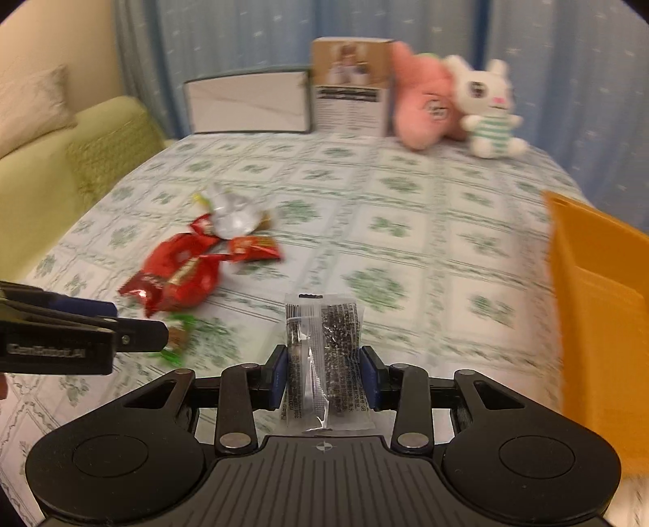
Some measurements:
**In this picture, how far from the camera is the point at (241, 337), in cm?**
21.8

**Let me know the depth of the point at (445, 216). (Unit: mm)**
317

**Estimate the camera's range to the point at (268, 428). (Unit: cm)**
15.6

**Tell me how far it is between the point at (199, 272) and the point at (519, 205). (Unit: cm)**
39.0

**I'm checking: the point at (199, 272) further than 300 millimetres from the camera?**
No

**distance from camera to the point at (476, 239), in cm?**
29.0

